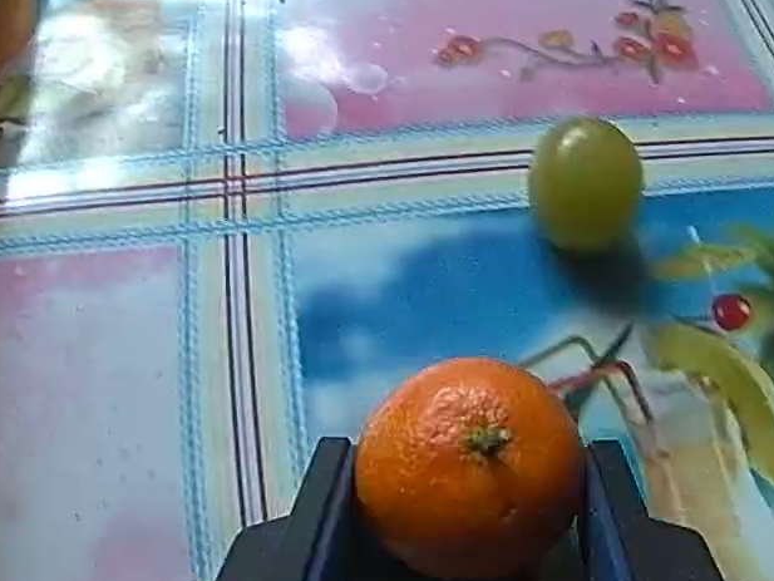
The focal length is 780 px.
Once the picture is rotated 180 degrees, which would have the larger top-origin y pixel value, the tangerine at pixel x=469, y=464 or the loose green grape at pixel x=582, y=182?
The loose green grape
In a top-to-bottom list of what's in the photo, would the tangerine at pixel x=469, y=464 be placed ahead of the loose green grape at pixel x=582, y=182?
No
